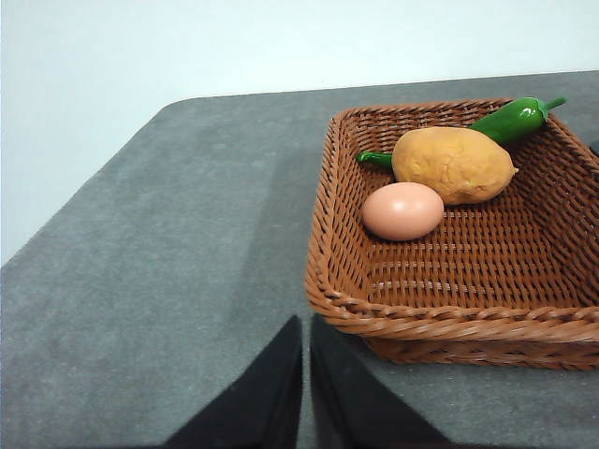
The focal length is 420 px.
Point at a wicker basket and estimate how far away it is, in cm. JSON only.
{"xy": [336, 291], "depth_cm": 21.0}
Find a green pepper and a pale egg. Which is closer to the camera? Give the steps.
Green pepper: at (509, 118), depth: about 36.2 cm
Pale egg: at (403, 210), depth: about 30.1 cm
Compare the depths: 30.1 < 36.2
Closer: pale egg
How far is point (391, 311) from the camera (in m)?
0.20
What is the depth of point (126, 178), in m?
0.48
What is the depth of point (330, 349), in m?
0.10
